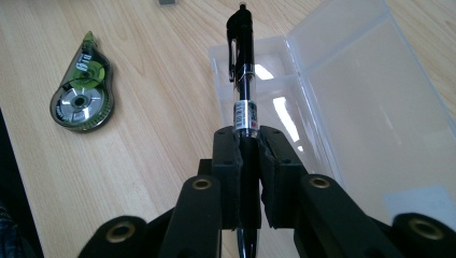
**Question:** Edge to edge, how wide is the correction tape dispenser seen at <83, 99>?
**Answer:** 4.9 centimetres

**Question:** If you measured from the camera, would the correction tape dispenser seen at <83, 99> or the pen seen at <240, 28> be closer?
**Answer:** the pen

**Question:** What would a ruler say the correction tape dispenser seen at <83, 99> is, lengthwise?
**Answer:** 7.2 centimetres

